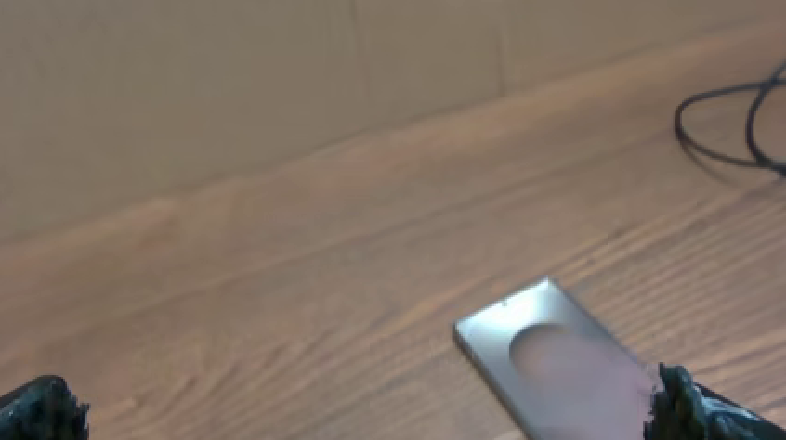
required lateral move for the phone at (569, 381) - Right
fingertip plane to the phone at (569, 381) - 188 millimetres
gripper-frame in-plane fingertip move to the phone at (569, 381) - Right: 112 millimetres, down: 172 millimetres
